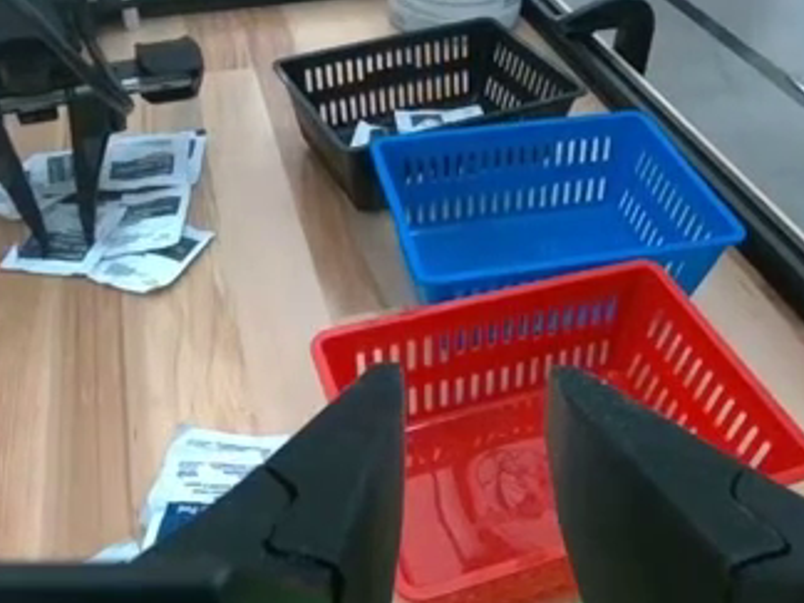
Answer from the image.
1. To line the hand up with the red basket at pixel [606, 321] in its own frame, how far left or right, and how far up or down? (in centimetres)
The in-plane displacement from the gripper axis to the red basket at pixel [606, 321] amounts to 7.8 centimetres right and 9.4 centimetres down.
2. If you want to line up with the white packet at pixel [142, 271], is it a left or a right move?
Left, no doubt.
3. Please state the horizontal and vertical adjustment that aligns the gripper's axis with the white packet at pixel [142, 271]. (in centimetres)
It's 14.4 centimetres left and 9.8 centimetres down in the gripper's frame.
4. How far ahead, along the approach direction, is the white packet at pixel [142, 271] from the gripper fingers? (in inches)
Close to 11.4 inches.
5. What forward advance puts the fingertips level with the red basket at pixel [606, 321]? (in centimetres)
22.2 centimetres or so.
